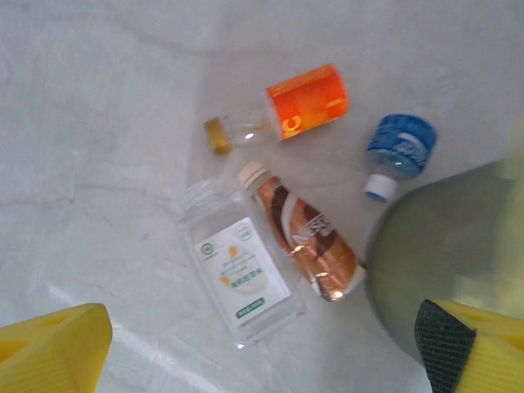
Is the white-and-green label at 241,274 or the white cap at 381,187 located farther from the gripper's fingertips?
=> white cap
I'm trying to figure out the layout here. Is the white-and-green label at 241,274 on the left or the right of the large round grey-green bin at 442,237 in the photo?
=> left
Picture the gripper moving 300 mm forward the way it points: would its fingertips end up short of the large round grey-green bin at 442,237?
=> No.
